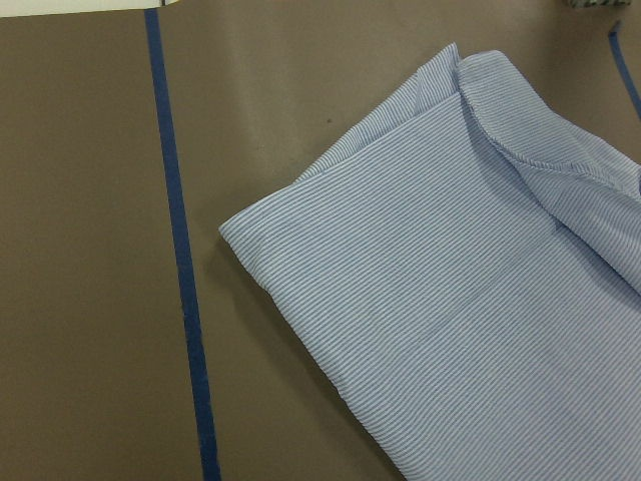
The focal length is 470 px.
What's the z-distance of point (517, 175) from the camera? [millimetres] 360 mm
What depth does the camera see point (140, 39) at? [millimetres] 348 mm
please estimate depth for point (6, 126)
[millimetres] 313 mm
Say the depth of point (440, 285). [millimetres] 323 mm
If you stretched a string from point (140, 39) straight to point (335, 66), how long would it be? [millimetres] 148 mm
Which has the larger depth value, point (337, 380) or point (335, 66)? Point (335, 66)
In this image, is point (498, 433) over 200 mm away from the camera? Yes
